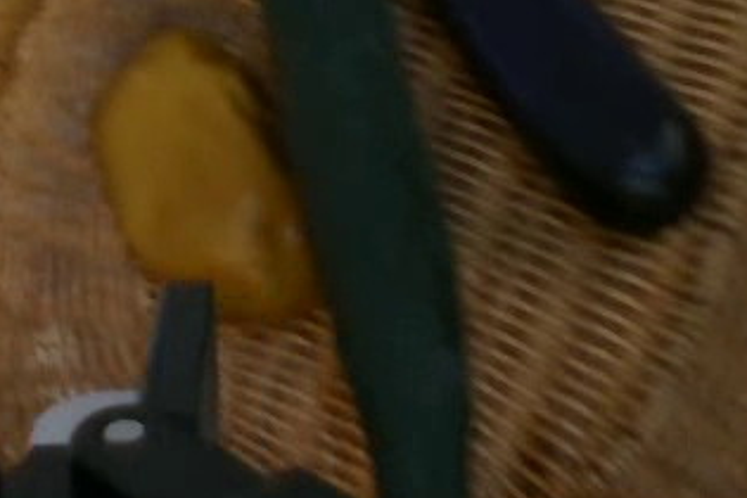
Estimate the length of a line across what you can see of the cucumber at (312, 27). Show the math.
True size ≈ 3.2 cm
Edges: (271, 36), (389, 11)
Size in the image = √((389 - 271)² + (36 - 11)²) = 121 px
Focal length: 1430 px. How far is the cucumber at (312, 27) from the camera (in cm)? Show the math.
Depth = focal length × true size / size in the image = 1430 × 3.2 / 121 = 37.8 cm
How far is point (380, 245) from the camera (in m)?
0.359
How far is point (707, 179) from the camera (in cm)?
40.3
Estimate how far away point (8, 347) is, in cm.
41.1
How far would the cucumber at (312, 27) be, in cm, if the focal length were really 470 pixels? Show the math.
Depth = focal length × true size / size in the image = 470 × 3.2 / 121 = 12.4 cm
